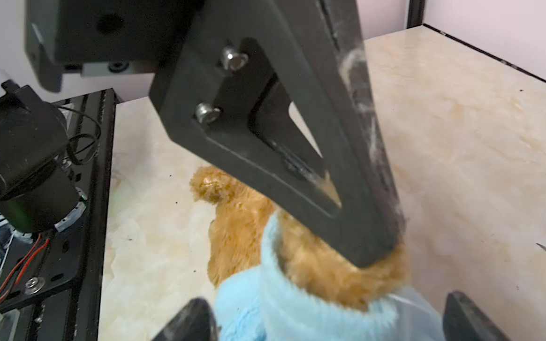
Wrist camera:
The spot at pixel (x=514, y=9) appears at a camera distance of 0.518 metres.
The photo places the spot at pixel (x=514, y=40) at a depth of 0.538 metres.
distance from the spot at pixel (x=192, y=294) to the spot at pixel (x=514, y=40) is roughly 0.688 metres
The estimated depth of the spot at pixel (x=358, y=164) from the camera is 0.077 metres.
The distance of the spot at pixel (x=229, y=155) from the spot at pixel (x=514, y=9) is about 0.701 metres.
Measured point to point, the spot at pixel (x=304, y=109) and the spot at pixel (x=66, y=245) are 0.393 metres apart.
In camera coordinates, the spot at pixel (x=192, y=294) has a depth of 0.332 metres.
